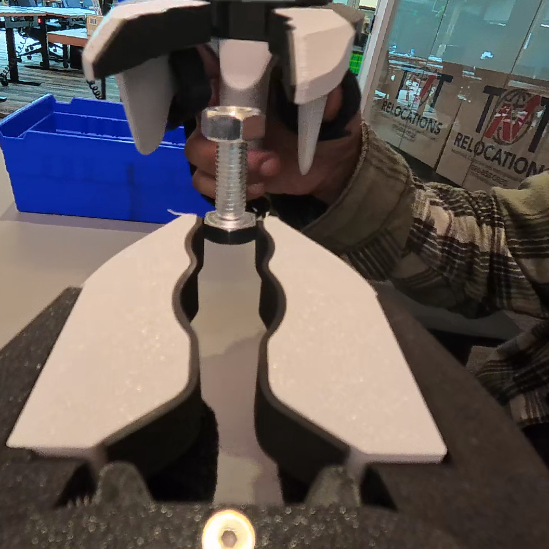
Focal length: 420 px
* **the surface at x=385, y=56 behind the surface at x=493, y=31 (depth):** 1.0 m.
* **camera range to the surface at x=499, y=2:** 3.0 m.
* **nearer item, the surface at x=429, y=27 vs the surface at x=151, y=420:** The surface at x=151, y=420.
